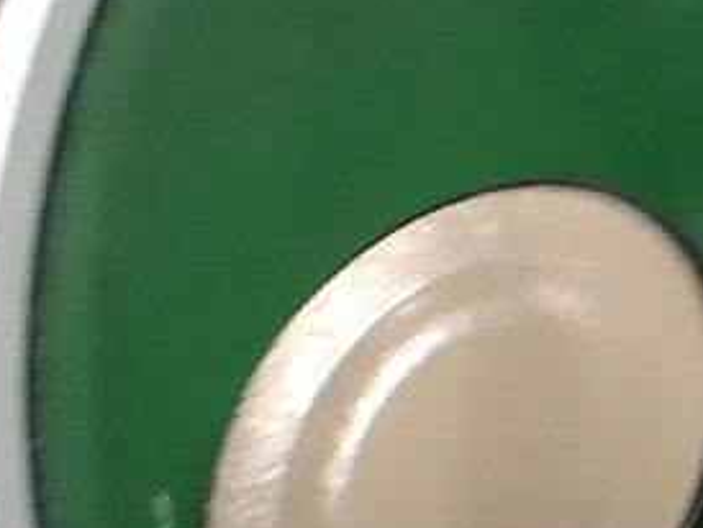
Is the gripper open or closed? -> No gripper can be seen in the photo, so it's impossible to tell.
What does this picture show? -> A close-up of a shiny beige, rounded, plate-like object against a green surface, with a pale curved edge at the left.
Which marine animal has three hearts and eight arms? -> The octopus has three hearts and eight arms.
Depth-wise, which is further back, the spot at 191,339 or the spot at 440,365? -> The spot at 191,339 is deeper.
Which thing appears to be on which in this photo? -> Beige round object on green surface
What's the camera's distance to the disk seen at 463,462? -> Roughly 455 mm.
